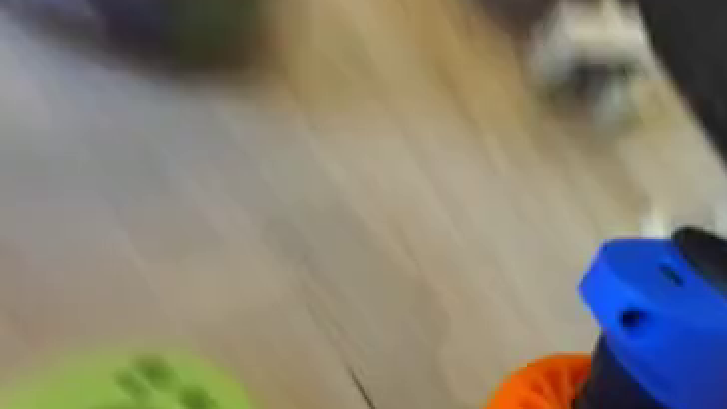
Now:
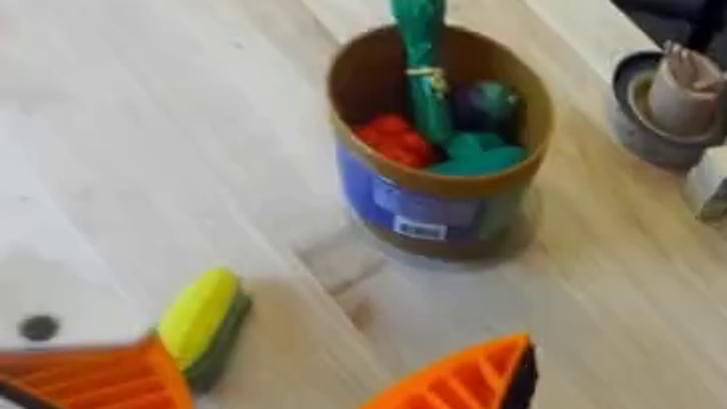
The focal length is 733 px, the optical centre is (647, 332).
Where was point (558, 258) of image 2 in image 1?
[305, 91]
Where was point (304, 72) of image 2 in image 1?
out of view
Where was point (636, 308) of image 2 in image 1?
[412, 190]
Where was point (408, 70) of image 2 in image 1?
out of view
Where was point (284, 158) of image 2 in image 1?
out of view
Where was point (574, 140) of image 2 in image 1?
out of view
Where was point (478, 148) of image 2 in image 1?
out of view
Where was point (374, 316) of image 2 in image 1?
out of view
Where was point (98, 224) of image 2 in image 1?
out of view
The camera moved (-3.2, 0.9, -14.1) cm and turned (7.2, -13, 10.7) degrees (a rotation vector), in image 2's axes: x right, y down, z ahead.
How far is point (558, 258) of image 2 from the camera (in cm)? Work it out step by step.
In image 1: (305, 91)
Lens distortion: small
With the camera's turn undone = (305, 91) rotated by (-7.2, 13, -10.7) degrees = (471, 249)
Shift in x = 471 − 558 = -87 px
Pixels from centre = 471 − 647 = -176 px
Depth = (focal length × move right − pixels from centre × move ahead) / shift = (733 × (-3.2) − (-176) × (-14.1)) / (-87) = (-2345.6 − 2481.6) / (-87) = -4827.2 / (-87) = 55.5 cm
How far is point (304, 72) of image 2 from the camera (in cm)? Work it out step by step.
In image 1: out of view, so can't triangulate
Depth ≈ 57.0 cm
